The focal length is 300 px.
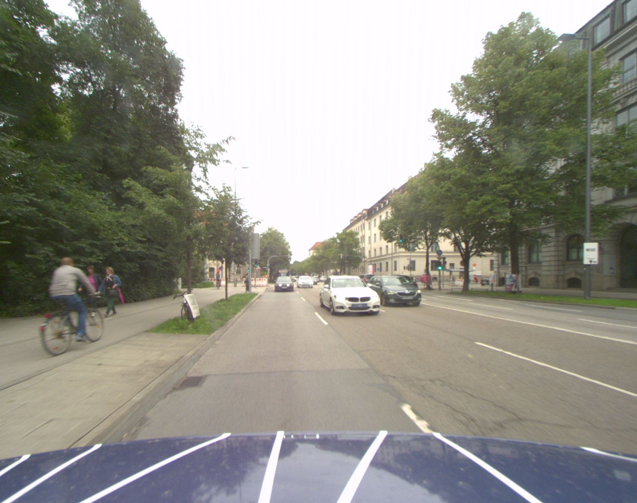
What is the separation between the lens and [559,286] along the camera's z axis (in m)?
30.8

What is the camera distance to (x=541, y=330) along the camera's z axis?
10.0m

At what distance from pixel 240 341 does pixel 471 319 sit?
8.95m

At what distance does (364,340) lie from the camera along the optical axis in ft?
26.7

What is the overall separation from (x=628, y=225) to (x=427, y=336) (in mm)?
25418

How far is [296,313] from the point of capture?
46.3 ft

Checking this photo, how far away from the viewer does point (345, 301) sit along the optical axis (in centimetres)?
1210

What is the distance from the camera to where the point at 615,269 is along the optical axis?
88.1 ft

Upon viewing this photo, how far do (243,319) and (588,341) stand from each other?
10245mm

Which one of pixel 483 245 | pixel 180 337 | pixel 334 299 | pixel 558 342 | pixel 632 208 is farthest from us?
pixel 483 245

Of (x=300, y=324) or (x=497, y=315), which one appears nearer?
(x=300, y=324)

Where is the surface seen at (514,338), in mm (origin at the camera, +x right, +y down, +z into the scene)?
(5017, 2307, 8503)

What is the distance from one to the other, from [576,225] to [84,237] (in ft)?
104

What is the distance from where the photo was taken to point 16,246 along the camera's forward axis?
28.5 feet

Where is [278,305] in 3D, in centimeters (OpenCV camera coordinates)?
(-228, 298, 1620)

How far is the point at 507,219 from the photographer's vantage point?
20411 mm

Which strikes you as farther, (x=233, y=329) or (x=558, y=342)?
(x=233, y=329)

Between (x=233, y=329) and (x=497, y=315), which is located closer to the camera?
(x=233, y=329)

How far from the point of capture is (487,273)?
2673 inches

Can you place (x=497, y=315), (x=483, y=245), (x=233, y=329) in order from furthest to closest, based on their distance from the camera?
1. (x=483, y=245)
2. (x=497, y=315)
3. (x=233, y=329)

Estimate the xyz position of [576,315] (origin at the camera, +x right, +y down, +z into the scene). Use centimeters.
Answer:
(1170, 303, 1546)

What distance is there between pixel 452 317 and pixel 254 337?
26.8 ft

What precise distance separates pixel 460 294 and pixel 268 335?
29.1m
